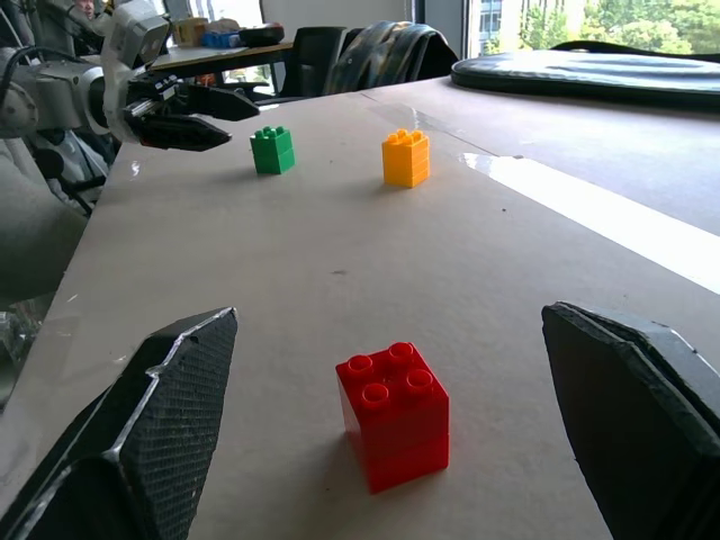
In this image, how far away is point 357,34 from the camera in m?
1.154

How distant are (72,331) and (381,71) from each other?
0.918m

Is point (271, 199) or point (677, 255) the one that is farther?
point (271, 199)

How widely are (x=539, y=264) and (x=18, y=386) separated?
288 mm

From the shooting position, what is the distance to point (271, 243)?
323mm

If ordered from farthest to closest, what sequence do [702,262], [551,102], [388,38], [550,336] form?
[388,38] > [551,102] > [702,262] > [550,336]

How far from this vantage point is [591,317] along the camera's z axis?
8.6 centimetres

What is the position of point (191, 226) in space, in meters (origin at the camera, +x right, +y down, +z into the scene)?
(-0.133, -0.036, 0.366)

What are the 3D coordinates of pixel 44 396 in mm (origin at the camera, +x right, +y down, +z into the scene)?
(-150, 61, 213)

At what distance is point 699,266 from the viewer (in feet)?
0.798

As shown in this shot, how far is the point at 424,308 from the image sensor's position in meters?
0.239

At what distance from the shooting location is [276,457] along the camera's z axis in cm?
17.1

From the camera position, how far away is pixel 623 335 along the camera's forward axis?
0.250 ft

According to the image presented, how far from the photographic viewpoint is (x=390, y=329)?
0.229 meters

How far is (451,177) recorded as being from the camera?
397mm

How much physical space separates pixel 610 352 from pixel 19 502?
0.287 ft

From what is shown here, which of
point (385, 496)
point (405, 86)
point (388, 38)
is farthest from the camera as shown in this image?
point (388, 38)

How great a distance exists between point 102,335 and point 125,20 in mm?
280

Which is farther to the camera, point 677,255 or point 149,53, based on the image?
point 149,53

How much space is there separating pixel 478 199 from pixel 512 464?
0.767 feet

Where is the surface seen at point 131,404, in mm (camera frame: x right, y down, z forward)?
(-32, 19, 64)

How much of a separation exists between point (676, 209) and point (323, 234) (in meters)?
0.246
